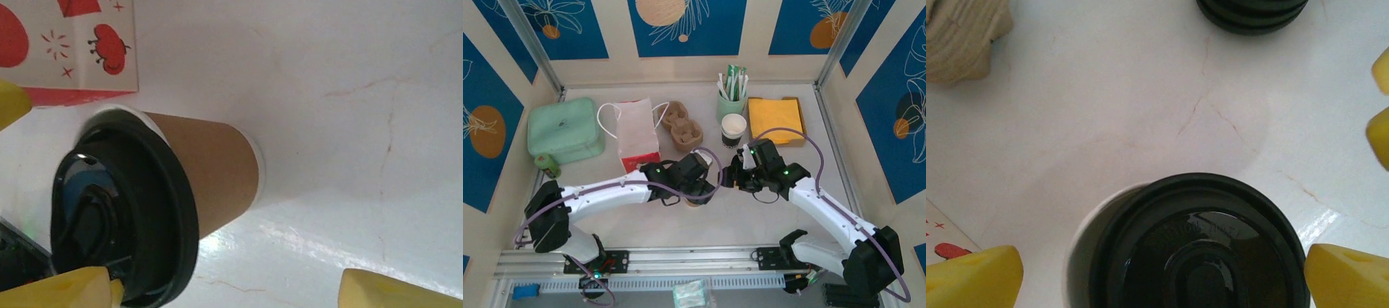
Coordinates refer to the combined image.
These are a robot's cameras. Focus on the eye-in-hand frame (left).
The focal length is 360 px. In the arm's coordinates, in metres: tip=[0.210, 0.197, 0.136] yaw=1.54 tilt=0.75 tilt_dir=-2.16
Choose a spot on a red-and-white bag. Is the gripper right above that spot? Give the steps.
Red-and-white bag: pixel (29, 19)
Where the gripper would land: (370, 203)
Gap right in the image ~ -0.190 m
Gap up in the image ~ 0.108 m
Image right, in the arm's axes = (cos(yaw), sin(yaw)) = (cos(1.54), sin(1.54)) = (0.031, 1.000)
Image up, in the arm's axes = (-sin(yaw), cos(yaw)) = (-1.000, 0.031)
Move = gap right * image right + gap up * image up = -0.190 * (0.031, 1.000) + 0.108 * (-1.000, 0.031) = (-0.114, -0.187) m
New position = tip + move = (0.210, 0.197) + (-0.114, -0.187) = (0.096, 0.010) m
Length of the move = sqrt((-0.114)**2 + (-0.187)**2) = 0.219 m
Lined up (within 0.02 m)? 0.219 >= 0.02, so no
